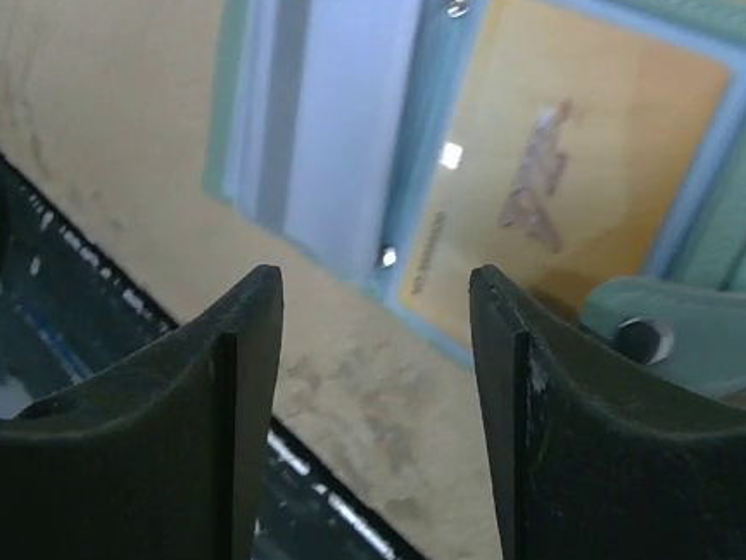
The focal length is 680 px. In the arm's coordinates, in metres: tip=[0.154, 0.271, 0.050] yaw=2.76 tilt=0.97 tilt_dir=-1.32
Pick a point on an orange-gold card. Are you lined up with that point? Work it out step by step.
Orange-gold card: pixel (582, 113)
Going straight down, the gripper lands at: (459, 253)
Offset right in the picture ~ 0.032 m
Offset up in the picture ~ 0.036 m
Picture right, in the arm's axes = (cos(yaw), sin(yaw)) = (cos(2.76), sin(2.76)) = (-0.928, 0.372)
Picture up, in the arm's axes = (-sin(yaw), cos(yaw)) = (-0.372, -0.928)
Move = offset right * picture right + offset up * picture up = 0.032 * (-0.928, 0.372) + 0.036 * (-0.372, -0.928) = (-0.043, -0.022) m
Target = tip + move = (0.154, 0.271) + (-0.043, -0.022) = (0.111, 0.249) m
Length of the move = sqrt((-0.043)**2 + (-0.022)**2) = 0.048 m
Lined up (within 0.02 m)? 0.048 >= 0.02, so no
